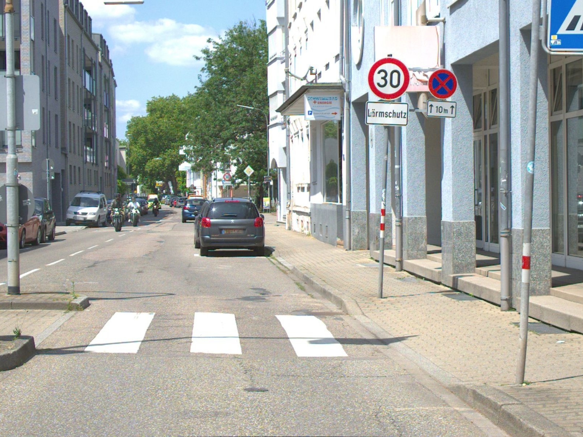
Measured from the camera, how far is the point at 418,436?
8009 mm

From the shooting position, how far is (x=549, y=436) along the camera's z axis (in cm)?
751

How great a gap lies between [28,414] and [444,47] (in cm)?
1191

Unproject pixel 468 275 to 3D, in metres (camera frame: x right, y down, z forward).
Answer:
(2.65, 0.85, 18.81)

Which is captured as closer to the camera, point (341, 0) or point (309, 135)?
point (341, 0)

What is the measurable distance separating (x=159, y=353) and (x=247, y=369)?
133cm

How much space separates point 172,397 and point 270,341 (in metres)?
3.95

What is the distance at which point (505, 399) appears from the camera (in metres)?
8.76

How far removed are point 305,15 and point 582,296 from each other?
34.3 m

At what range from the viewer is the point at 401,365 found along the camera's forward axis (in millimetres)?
11745

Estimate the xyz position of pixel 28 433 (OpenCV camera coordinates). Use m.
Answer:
(-1.68, 1.36, 7.95)

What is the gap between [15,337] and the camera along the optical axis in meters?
13.1

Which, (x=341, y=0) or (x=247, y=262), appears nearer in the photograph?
(x=247, y=262)

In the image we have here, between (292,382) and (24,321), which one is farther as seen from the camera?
(24,321)

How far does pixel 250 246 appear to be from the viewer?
32472 millimetres

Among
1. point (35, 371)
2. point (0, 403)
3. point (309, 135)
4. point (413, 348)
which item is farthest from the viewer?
point (309, 135)

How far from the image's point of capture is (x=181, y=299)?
18.2 metres

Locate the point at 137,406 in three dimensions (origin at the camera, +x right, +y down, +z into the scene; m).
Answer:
(-1.11, 1.35, 8.98)

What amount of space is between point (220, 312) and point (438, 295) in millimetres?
3410

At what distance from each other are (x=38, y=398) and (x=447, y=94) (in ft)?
30.4

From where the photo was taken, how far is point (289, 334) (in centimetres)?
1403

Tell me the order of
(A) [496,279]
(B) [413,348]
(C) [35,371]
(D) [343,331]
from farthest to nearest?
(A) [496,279], (D) [343,331], (B) [413,348], (C) [35,371]

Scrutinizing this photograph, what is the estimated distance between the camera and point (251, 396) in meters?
9.63
